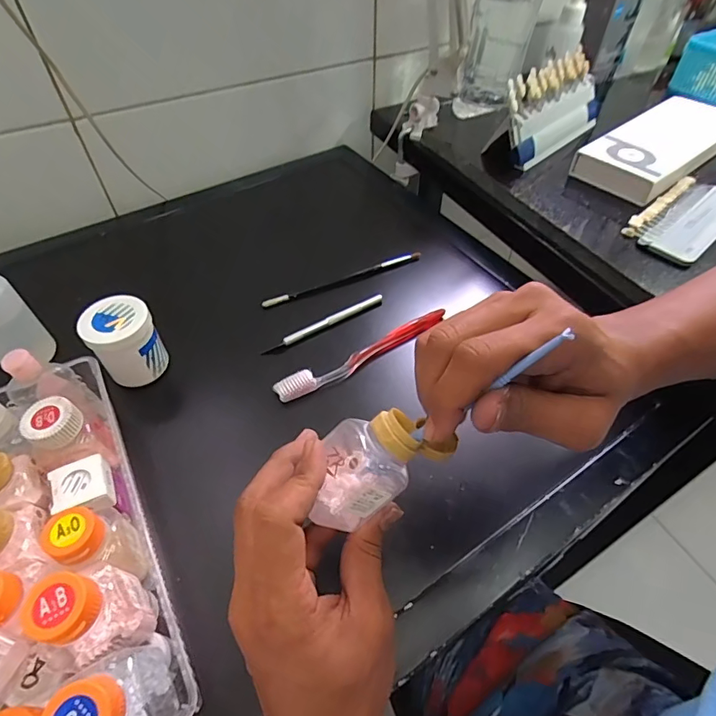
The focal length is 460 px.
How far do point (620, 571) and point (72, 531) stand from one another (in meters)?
1.92

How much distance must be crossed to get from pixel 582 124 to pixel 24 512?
0.69 metres

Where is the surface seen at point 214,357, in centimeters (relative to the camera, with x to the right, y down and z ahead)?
(-20.4, -0.1, 65.0)

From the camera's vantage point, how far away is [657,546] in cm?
160.2

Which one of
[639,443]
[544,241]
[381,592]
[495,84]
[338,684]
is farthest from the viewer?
[495,84]

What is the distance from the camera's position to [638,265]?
0.41 meters

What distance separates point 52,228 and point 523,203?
0.58m

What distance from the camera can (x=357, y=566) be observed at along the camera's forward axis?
0.826ft

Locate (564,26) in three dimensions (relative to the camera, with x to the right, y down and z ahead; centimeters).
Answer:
(27.7, -44.3, 61.0)

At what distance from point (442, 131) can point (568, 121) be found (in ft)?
0.51

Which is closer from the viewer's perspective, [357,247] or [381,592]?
[381,592]

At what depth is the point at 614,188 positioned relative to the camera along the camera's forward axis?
493 millimetres

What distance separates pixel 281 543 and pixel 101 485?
0.17m

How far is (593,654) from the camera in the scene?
1.312 ft

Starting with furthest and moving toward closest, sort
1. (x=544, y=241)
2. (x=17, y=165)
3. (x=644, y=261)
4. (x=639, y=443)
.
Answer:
(x=17, y=165) > (x=544, y=241) > (x=644, y=261) > (x=639, y=443)

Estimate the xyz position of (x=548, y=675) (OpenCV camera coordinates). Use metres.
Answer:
(0.163, 0.270, 0.389)

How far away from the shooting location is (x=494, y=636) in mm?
422

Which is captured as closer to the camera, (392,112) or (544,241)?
(544,241)

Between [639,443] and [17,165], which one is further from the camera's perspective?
[17,165]

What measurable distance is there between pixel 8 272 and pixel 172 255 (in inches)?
7.43

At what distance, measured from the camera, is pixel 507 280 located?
0.50 meters

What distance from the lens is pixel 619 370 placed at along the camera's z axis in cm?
22.4

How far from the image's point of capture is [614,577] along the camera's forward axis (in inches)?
65.90
